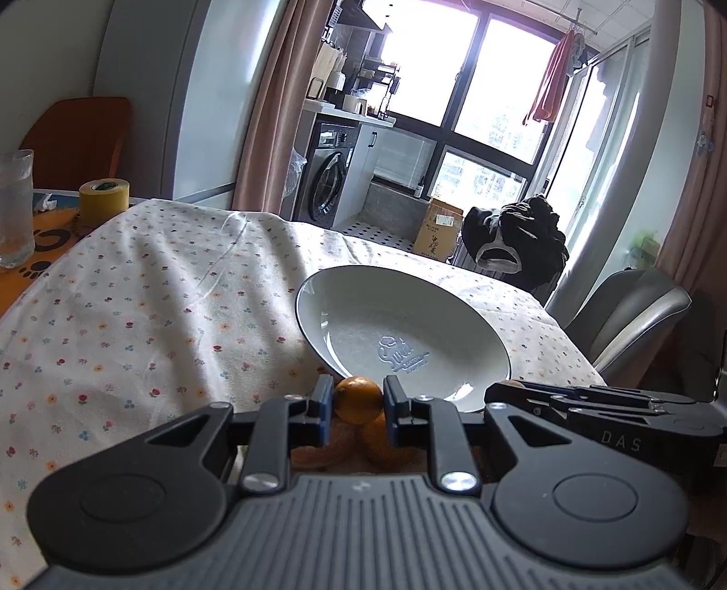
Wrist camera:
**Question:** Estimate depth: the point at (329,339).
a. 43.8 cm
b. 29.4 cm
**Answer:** b

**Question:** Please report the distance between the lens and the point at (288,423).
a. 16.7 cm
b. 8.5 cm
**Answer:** b

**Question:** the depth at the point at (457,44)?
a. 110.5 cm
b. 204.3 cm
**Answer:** b

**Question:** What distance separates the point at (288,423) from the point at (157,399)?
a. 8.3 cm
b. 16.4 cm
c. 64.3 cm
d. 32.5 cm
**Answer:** b

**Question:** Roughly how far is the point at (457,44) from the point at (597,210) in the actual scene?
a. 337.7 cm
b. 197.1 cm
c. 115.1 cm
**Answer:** b

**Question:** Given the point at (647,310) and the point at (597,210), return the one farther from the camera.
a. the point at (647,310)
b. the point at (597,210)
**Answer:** b

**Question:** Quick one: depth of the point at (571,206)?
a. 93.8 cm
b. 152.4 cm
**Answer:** b

